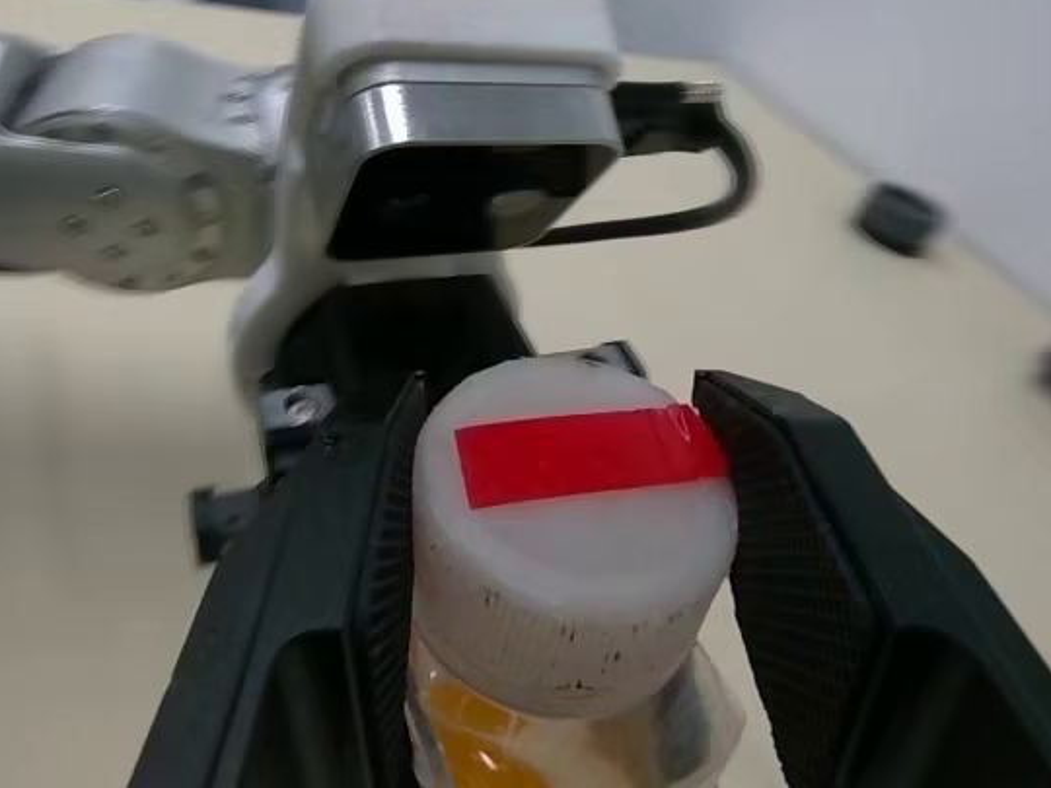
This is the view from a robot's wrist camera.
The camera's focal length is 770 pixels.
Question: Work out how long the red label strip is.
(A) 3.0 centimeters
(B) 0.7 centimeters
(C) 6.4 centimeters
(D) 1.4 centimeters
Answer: A

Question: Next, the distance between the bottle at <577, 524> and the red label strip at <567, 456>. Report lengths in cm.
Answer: 0.8 centimeters.

